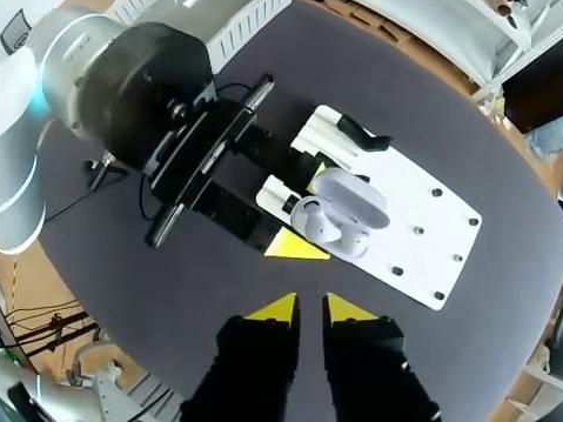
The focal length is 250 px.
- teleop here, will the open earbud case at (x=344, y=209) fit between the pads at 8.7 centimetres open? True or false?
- true
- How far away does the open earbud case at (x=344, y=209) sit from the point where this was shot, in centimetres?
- around 13.6 centimetres
